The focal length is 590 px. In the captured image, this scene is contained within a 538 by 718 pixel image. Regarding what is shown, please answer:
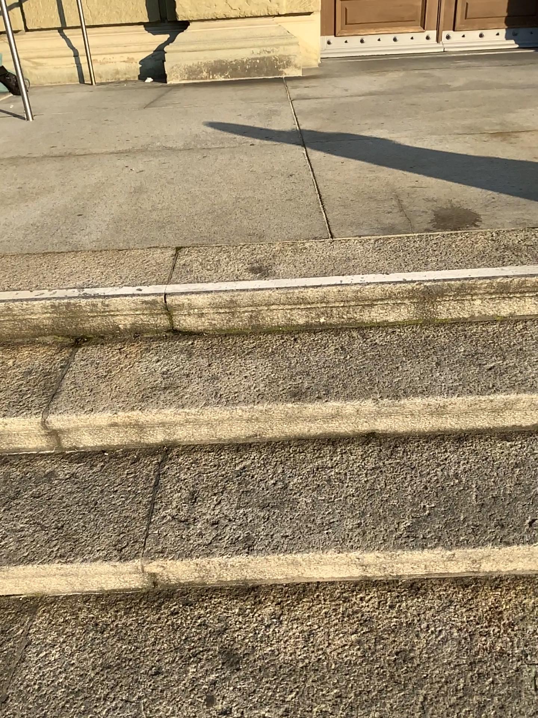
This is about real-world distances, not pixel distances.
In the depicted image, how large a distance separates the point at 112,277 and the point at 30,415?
451mm

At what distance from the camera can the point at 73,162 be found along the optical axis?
2896 mm

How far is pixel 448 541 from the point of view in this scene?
46.2 inches

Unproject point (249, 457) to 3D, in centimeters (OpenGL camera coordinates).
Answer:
(-4, -25, -141)

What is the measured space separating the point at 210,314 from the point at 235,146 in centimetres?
174

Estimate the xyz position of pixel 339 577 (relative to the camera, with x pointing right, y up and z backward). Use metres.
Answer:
(0.15, -0.47, -1.23)

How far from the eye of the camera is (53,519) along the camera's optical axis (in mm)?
1271

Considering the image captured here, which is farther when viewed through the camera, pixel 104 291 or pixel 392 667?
pixel 104 291

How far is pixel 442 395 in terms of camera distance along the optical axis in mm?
1357

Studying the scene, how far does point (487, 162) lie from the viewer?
2.57 meters

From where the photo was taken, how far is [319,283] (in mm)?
1556

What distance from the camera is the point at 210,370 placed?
1490mm

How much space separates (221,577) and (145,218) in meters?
1.33

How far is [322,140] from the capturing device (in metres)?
3.06

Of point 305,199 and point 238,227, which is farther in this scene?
point 305,199

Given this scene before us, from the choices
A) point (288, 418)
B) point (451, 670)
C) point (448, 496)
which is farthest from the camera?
point (288, 418)

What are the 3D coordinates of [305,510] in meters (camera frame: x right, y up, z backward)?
(0.08, -0.34, -1.26)

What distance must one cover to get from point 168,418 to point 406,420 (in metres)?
0.55

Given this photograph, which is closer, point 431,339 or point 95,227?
point 431,339

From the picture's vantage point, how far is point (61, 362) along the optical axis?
1559 mm

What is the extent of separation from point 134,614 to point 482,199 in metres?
1.73

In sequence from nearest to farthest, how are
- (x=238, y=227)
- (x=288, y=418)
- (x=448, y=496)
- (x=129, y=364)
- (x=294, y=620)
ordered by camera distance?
(x=294, y=620) < (x=448, y=496) < (x=288, y=418) < (x=129, y=364) < (x=238, y=227)

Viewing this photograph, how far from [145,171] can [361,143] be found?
108 centimetres
